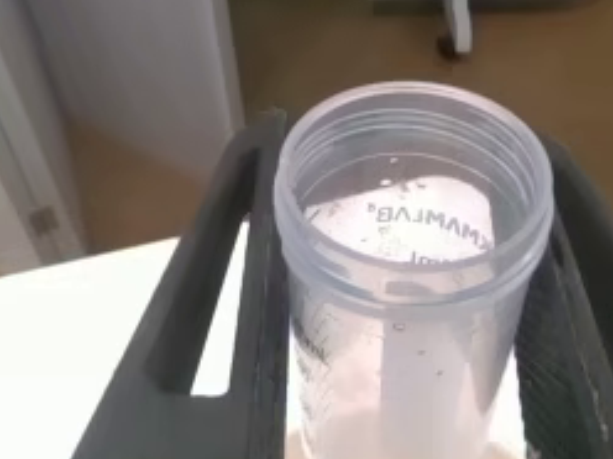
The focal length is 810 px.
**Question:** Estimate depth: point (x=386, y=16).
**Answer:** 147.4 cm

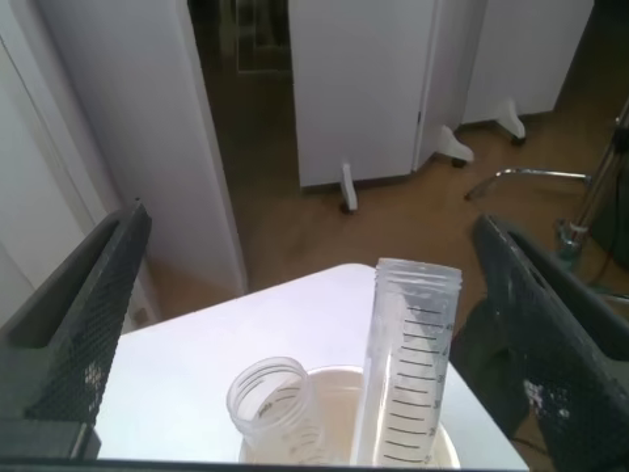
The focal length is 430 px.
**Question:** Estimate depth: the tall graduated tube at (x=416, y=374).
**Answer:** 15.1 cm

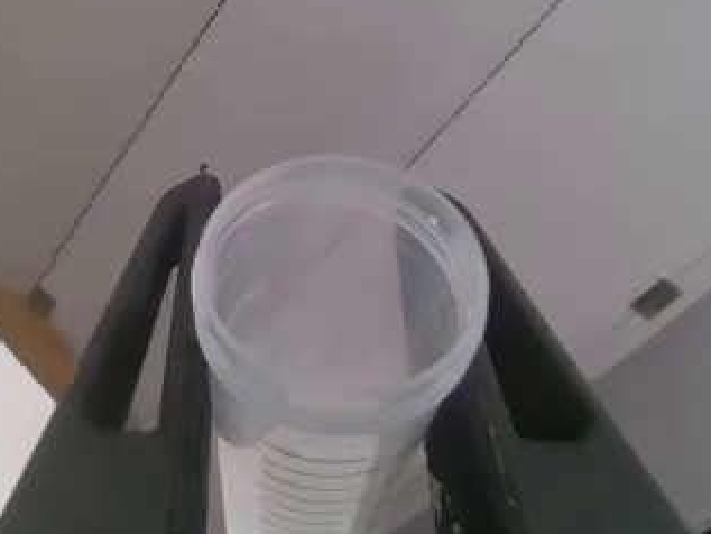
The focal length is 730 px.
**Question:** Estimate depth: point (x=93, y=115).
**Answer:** 122.1 cm

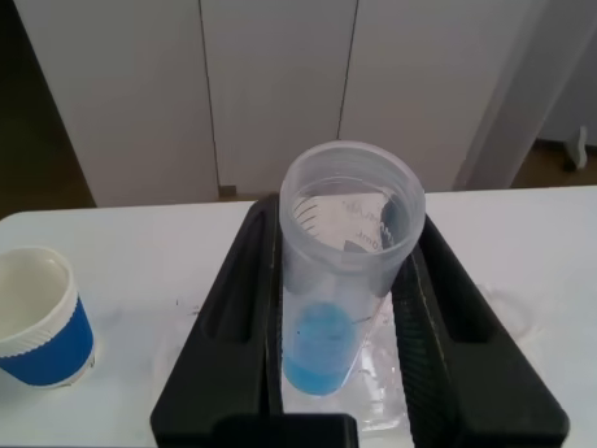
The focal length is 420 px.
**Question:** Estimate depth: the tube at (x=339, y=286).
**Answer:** 9.8 cm

